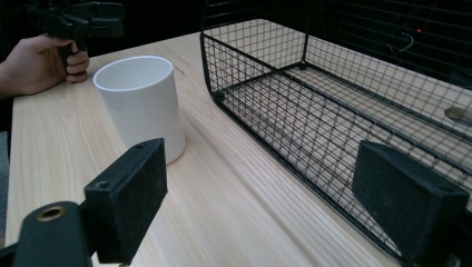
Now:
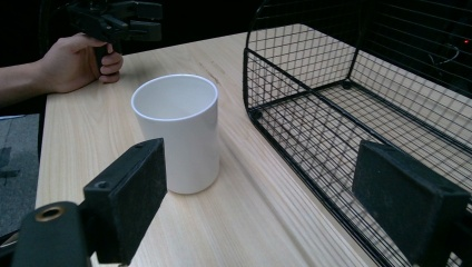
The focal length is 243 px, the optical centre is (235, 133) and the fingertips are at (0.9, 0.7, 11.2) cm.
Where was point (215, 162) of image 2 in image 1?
[181, 138]
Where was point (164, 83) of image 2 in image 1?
[124, 65]
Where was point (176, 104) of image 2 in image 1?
[133, 79]
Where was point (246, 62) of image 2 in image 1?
[204, 47]
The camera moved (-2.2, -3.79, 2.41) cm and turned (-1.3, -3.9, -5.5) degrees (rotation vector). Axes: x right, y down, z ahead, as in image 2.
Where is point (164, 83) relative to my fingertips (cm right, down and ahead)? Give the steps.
Same point in image 1: (124, 65)
Lens distortion: small
With the camera's turn undone = (124, 65) rotated by (1.3, 3.9, 5.5) degrees = (150, 52)
Parallax in y = 52 - 83 = -31 px
Pixels from centre = 52 - 133 = -81 px
Depth = (focal length · move down - pixels from centre · move ahead) / parallax = (243 · (-3.79) - (-81) · 2.41) / (-31) = (-920.97 - (-195.21)) / (-31) = -725.76 / (-31) = 23.4 cm
Right of the camera = (x - centre x) · depth / focal length = (164 - 235) · 23.4 / 243 = -6.8 cm
Down from the camera = (y - centre y) · depth / focal length = (83 - 133) · 23.4 / 243 = -4.8 cm
Offset = (right, down, depth) - fingertips = (-6.8, -4.8, 23.4) - (0.9, 0.7, 11.2) = (-7.7, -5.5, 12.2) cm
If I closed now, would that point be between the fingertips? no
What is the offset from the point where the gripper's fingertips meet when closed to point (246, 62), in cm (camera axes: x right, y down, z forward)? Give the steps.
Same point in image 1: (204, 47)
Lens distortion: small
With the camera's turn undone = (204, 47) rotated by (1.3, 3.9, 5.5) degrees = (229, 39)
Parallax in y = 39 - 62 = -23 px
Pixels from centre = 39 - 133 = -94 px
Depth = (focal length · move down - pixels from centre · move ahead) / parallax = (243 · (-3.79) - (-94) · 2.41) / (-23) = (-920.97 - (-226.54)) / (-23) = -694.43 / (-23) = 30.2 cm
Right of the camera = (x - centre x) · depth / focal length = (246 - 235) · 30.2 / 243 = 1.4 cm
Down from the camera = (y - centre y) · depth / focal length = (62 - 133) · 30.2 / 243 = -8.8 cm
Offset = (right, down, depth) - fingertips = (1.4, -8.8, 30.2) - (0.9, 0.7, 11.2) = (0.5, -9.5, 19.0) cm
If I closed now, would that point be between the fingertips? no
